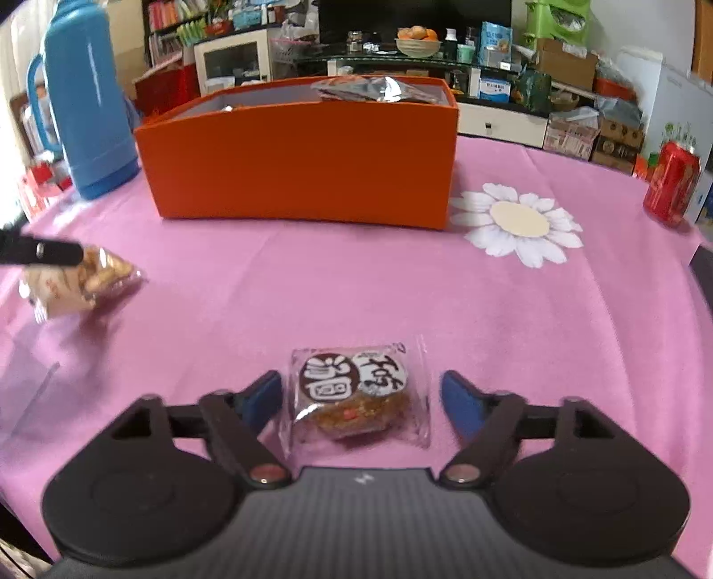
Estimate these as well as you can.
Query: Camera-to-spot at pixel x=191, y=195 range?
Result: around 10.4 in
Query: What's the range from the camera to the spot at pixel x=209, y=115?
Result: around 8.1 in
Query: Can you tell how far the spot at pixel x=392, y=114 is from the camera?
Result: around 7.7 in
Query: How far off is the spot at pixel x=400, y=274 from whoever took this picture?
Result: around 8.8 in
